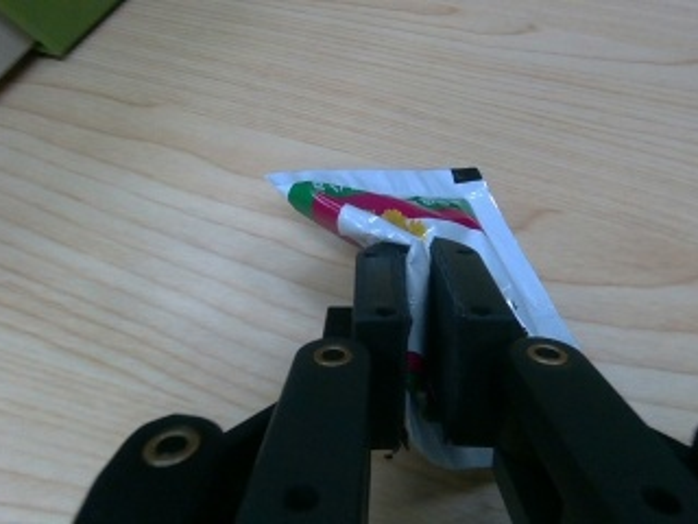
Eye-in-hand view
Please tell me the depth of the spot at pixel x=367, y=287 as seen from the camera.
8.4 cm, roughly.

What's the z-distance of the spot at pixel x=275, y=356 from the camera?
Approximately 11.7 cm.

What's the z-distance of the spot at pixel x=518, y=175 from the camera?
Looks like 14.9 cm.

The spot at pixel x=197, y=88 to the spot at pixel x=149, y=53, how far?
Estimated: 2.9 cm.

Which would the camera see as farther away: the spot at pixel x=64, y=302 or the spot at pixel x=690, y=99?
The spot at pixel x=690, y=99 sits farther back.

